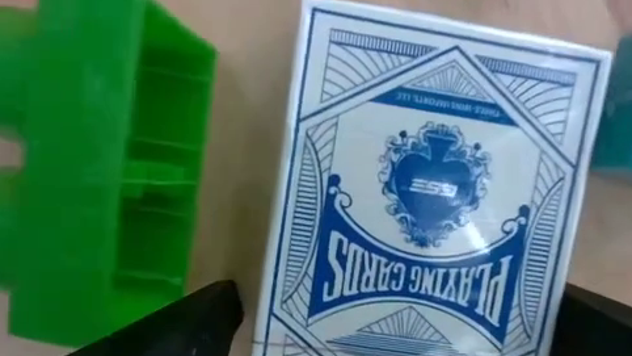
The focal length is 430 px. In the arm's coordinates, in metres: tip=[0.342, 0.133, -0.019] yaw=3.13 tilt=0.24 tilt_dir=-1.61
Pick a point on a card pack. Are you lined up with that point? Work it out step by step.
Card pack: at (426, 233)
Spot straight below the gripper: (394, 302)
Gap right in the image ≈ 0.003 m
Gap up in the image ≈ 0.021 m
Image right, in the arm's axes = (cos(yaw), sin(yaw)) = (cos(3.13), sin(3.13)) = (-1.000, 0.012)
Image up, in the arm's axes = (-sin(yaw), cos(yaw)) = (-0.012, -1.000)
Move = gap right × image right + gap up × image up = 0.003 × (-1.000, 0.012) + 0.021 × (-0.012, -1.000) = (-0.003, -0.021) m
New position = tip + move = (0.342, 0.133) + (-0.003, -0.021) = (0.339, 0.112) m
Length of the move = √((-0.003)² + (-0.021)²) = 0.021 m
Lined up (within 0.02 m)? 0.021 ≥ 0.02, so no
